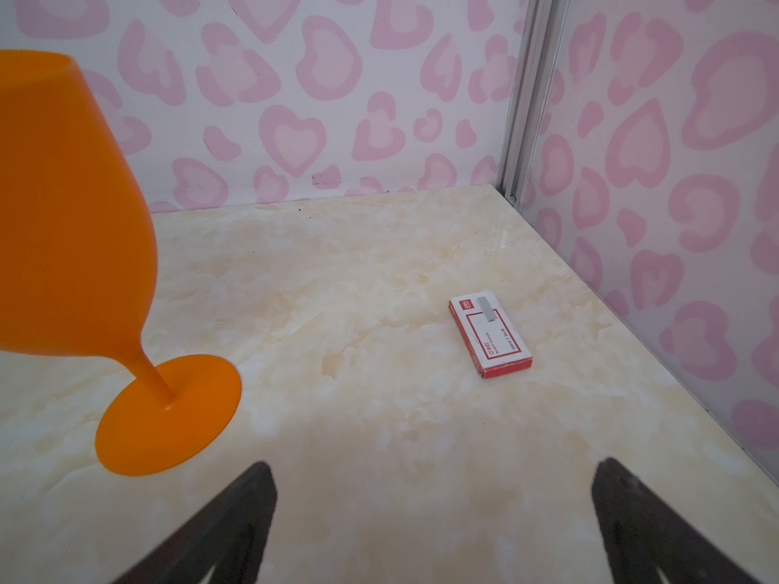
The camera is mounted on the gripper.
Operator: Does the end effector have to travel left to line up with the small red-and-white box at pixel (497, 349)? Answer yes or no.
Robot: No.
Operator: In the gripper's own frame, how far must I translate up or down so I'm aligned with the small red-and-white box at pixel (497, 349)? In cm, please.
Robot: Down 5.2 cm.
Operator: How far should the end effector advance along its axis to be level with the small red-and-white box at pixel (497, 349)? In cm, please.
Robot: Approx. 13.3 cm.
